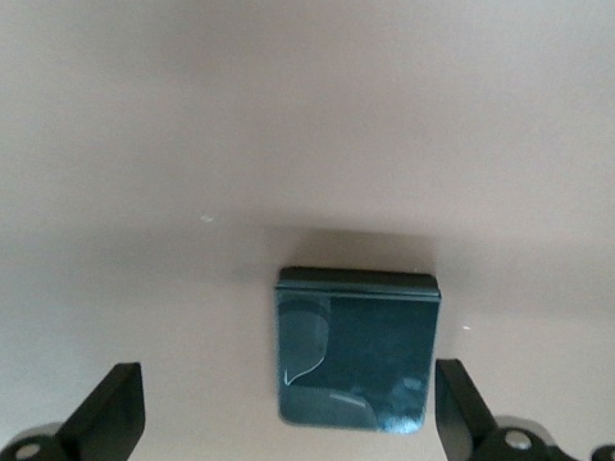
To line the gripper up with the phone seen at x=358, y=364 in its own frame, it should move 28 mm right and 27 mm down.
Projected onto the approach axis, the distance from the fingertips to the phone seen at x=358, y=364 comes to 59 mm.
